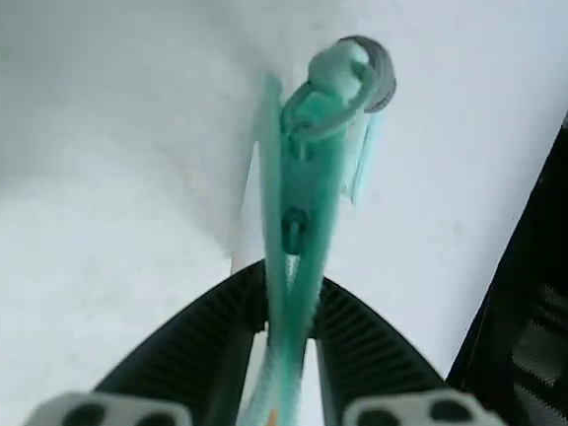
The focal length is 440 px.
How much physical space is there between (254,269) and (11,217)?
174 mm

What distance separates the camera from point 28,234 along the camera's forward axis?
0.24 m

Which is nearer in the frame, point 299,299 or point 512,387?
point 299,299

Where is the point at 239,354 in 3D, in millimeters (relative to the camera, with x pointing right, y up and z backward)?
(-10, -33, -104)

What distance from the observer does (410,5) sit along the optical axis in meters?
0.33

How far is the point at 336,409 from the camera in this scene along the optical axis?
8.3 centimetres

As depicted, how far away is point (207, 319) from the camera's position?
0.11 meters

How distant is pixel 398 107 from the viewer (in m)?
0.36

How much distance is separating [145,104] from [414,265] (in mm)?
299

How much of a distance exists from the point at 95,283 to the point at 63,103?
10.7 centimetres

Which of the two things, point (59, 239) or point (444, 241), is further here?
point (444, 241)

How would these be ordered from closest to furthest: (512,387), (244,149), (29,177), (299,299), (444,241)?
(299,299) → (29,177) → (244,149) → (444,241) → (512,387)

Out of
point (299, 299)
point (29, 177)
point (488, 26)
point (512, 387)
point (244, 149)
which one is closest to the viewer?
point (299, 299)

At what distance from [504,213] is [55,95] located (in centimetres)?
45.3

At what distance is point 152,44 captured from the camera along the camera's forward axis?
24.6cm

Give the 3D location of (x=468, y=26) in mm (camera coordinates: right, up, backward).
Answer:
(157, 159, -370)

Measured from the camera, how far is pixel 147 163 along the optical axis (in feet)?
0.87

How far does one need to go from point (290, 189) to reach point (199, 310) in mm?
43

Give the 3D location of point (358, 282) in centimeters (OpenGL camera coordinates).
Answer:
(6.7, -6.3, -40.1)

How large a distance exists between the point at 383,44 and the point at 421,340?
320 millimetres

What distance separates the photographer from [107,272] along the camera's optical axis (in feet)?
0.90

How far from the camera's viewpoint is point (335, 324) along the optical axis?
0.11 meters
